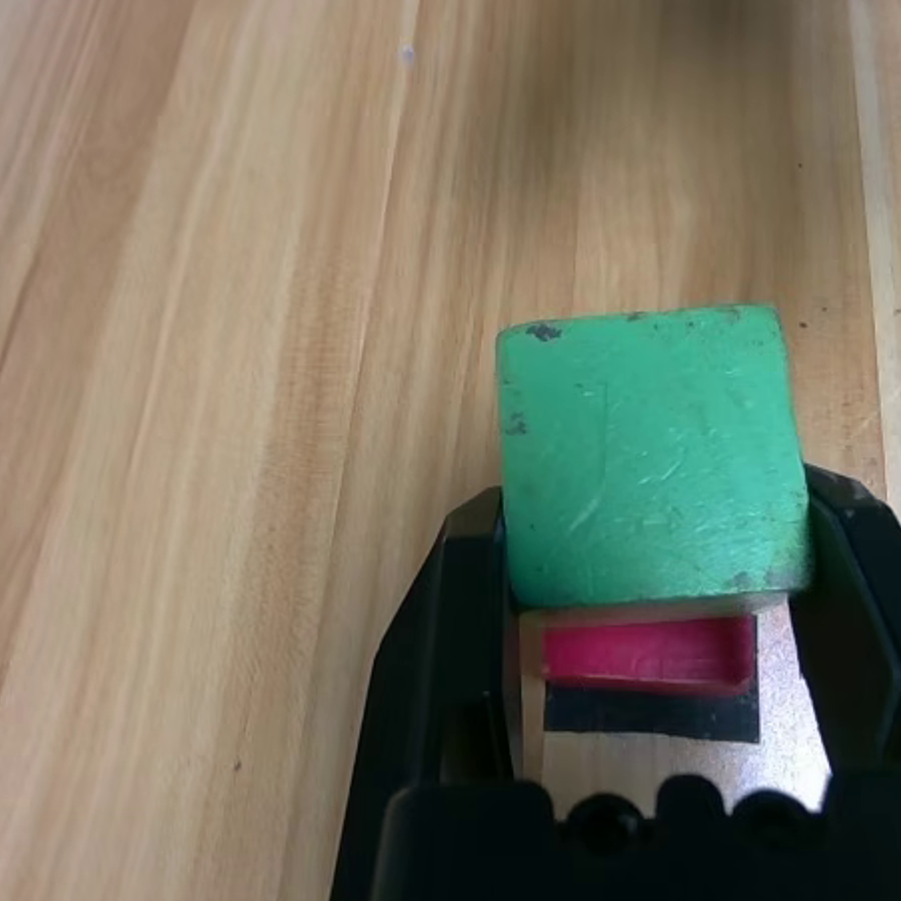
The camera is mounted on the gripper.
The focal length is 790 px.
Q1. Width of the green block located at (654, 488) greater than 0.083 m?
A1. nope

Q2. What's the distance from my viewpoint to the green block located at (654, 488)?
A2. Maybe 4.3 in.

